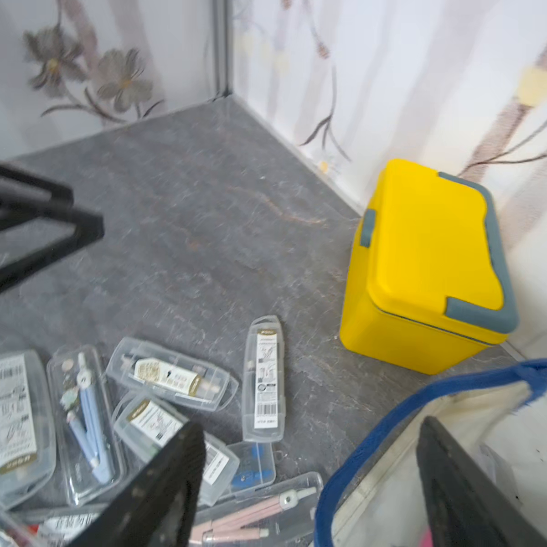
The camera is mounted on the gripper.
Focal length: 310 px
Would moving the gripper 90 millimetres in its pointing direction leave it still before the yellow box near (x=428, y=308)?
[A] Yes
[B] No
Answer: [A]
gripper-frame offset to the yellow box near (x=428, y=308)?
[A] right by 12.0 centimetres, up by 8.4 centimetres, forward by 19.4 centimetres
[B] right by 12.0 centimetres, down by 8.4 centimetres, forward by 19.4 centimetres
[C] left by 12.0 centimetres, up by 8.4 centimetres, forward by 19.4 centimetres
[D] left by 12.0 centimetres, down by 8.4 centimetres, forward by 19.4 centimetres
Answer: [B]
